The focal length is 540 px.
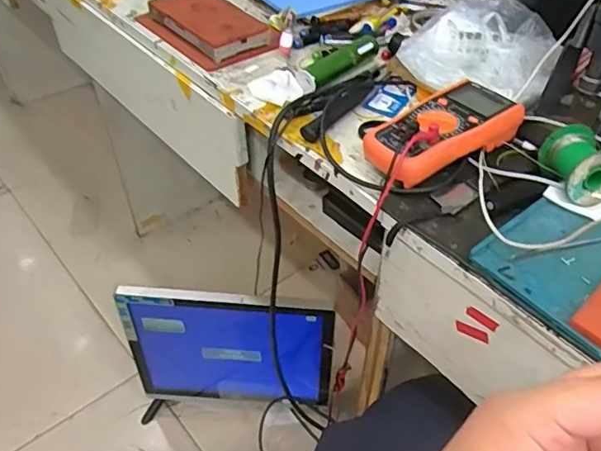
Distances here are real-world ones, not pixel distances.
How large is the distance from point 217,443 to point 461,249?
94.2cm

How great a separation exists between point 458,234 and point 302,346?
82.9 cm

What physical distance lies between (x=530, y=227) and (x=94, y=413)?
1089 mm

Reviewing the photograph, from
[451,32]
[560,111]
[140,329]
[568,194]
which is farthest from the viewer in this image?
[140,329]

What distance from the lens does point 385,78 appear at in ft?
2.40

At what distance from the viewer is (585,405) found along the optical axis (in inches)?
8.07

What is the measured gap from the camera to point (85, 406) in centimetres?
125.2

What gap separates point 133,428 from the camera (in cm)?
123.2

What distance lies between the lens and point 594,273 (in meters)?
0.48

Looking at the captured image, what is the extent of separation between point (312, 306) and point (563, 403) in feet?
2.35

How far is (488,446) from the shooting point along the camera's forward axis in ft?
0.69

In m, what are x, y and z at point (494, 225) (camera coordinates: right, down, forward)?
(0.184, 0.000, 0.498)

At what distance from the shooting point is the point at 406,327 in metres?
0.63

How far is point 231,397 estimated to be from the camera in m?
1.21

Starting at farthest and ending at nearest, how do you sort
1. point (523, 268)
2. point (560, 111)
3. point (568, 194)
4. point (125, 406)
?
point (125, 406)
point (560, 111)
point (568, 194)
point (523, 268)

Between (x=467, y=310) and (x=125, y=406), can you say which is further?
(x=125, y=406)

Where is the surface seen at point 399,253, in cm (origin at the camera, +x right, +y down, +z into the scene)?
(10.9, 3.0, 58.0)

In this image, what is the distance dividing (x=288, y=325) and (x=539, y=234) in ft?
2.56

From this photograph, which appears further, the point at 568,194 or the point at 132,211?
the point at 132,211

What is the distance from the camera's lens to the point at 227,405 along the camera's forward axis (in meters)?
1.22

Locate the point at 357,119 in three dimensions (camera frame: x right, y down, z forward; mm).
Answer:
(71, -133, 671)

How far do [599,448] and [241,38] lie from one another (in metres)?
0.68

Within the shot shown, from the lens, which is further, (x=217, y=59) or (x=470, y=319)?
(x=217, y=59)
